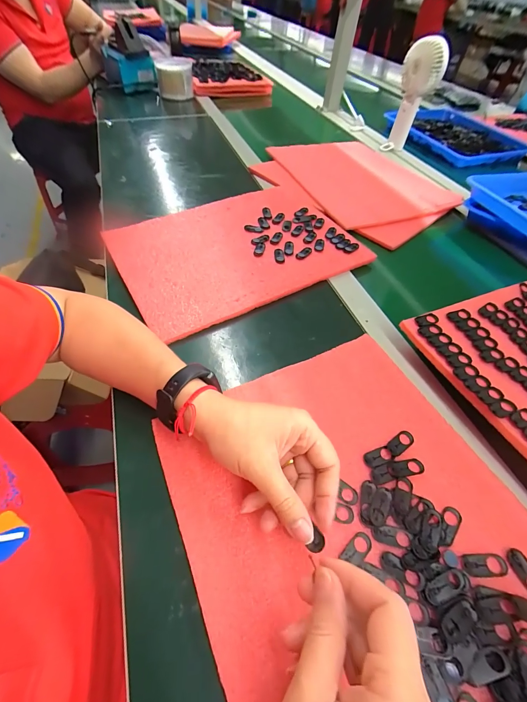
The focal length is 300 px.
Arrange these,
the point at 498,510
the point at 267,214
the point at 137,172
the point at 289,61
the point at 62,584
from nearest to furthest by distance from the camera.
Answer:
1. the point at 62,584
2. the point at 498,510
3. the point at 267,214
4. the point at 137,172
5. the point at 289,61

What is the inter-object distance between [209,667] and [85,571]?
0.362ft

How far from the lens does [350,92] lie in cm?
129.1

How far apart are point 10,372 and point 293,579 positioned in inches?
10.55

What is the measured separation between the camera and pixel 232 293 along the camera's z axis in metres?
0.397

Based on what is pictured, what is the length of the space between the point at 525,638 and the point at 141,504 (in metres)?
0.286

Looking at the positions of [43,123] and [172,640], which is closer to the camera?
[172,640]

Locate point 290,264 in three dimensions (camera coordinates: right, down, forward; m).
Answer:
(0.038, -0.126, 0.443)

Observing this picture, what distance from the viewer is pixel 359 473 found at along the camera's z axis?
27.0 centimetres

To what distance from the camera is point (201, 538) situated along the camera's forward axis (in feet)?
0.764

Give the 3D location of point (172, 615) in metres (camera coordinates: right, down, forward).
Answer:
(-0.064, 0.185, 0.210)

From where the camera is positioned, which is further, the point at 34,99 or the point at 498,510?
the point at 34,99

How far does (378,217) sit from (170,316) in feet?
1.712

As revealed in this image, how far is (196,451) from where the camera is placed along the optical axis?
0.899 feet

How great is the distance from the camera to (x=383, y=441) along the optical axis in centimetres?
28.7

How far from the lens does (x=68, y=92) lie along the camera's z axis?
1.133 metres

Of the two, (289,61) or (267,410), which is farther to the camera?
(289,61)

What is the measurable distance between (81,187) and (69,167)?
3.11 inches

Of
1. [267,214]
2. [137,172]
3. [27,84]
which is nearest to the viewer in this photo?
[267,214]

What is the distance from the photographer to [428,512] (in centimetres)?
24.9

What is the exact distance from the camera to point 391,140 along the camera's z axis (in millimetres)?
787

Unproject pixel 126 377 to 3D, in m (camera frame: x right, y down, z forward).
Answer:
(-0.130, 0.025, 0.285)

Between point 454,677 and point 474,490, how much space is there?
4.96 inches
